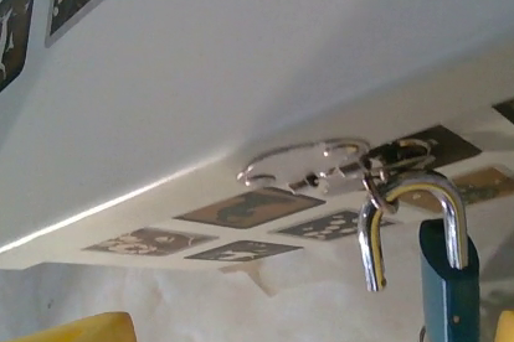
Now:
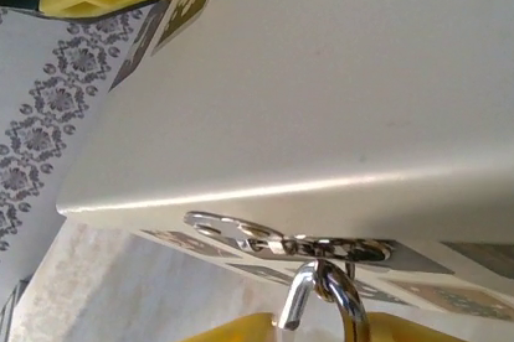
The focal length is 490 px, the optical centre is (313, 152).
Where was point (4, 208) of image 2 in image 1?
out of view
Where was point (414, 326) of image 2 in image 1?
on the gripper
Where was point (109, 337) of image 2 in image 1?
[19, 303]
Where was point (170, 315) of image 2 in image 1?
hidden
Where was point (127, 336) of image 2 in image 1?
[40, 294]
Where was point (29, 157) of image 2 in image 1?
out of view
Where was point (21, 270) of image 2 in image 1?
out of view
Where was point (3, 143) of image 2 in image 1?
out of view
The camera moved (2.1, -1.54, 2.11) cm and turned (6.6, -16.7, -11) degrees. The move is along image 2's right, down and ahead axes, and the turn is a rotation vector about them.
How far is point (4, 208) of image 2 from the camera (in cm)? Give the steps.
Same point in image 1: out of view, so can't triangulate
Estimated depth: about 63.4 cm
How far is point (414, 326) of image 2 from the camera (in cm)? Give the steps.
Same point in image 1: it moves with the camera, so can't triangulate
Estimated depth: about 8.3 cm
